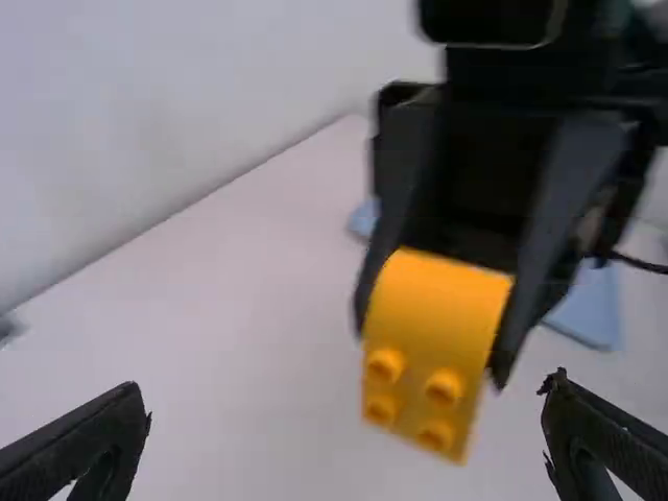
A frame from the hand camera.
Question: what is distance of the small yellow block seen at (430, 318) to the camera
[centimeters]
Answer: Approximately 9.7cm.

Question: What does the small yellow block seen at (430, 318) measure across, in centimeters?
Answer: Around 3.0cm across.

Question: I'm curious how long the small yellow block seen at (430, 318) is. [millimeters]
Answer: I'd guess 49mm.

